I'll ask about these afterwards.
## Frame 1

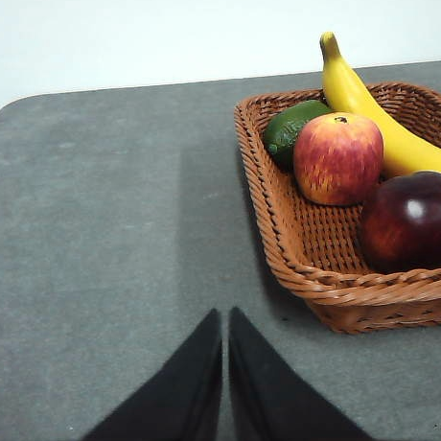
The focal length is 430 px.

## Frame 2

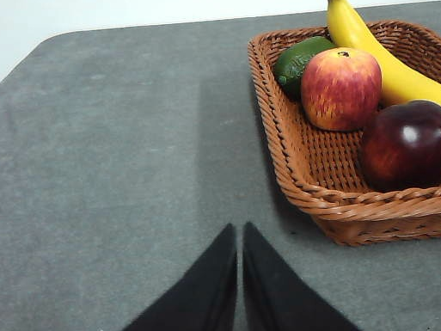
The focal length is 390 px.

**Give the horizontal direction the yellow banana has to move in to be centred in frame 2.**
left

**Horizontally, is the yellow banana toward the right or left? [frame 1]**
right

